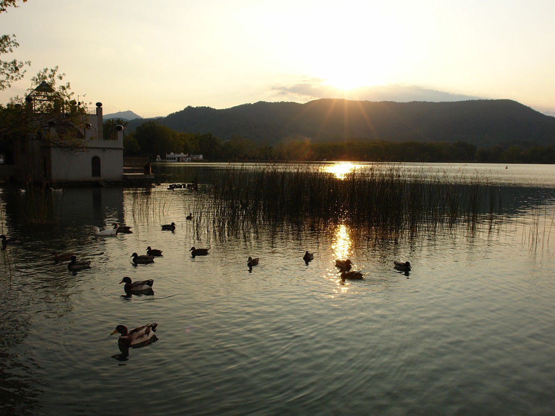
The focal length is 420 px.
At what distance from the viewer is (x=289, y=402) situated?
4.75m

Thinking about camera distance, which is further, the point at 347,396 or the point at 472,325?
the point at 472,325

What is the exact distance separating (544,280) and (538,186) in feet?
107

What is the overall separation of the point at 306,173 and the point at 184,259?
9.46 m

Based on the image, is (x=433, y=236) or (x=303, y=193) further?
(x=303, y=193)

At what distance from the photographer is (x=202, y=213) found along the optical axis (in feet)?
60.7

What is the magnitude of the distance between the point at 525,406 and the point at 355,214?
13226 mm

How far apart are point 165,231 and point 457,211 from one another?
14.2 m

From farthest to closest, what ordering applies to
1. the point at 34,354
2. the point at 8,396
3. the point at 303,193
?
1. the point at 303,193
2. the point at 34,354
3. the point at 8,396

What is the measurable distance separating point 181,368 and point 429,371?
127 inches

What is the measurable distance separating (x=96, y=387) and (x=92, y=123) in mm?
39767

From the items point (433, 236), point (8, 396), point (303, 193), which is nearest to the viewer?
point (8, 396)

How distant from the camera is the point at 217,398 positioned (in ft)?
15.6

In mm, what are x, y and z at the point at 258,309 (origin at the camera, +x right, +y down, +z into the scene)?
(-341, 1820, 7541)

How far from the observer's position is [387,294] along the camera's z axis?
28.1ft

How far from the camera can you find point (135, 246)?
12676 millimetres

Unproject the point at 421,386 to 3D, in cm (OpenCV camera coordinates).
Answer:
(176, 217, 519)

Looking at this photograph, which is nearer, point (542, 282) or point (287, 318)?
point (287, 318)

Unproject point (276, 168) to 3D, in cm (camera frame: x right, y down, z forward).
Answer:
(-7, -182, 1925)

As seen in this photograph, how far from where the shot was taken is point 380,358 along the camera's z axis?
19.3 feet

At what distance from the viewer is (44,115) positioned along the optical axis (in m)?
14.0

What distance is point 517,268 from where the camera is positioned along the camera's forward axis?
11.0 meters

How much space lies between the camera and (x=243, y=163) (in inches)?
733
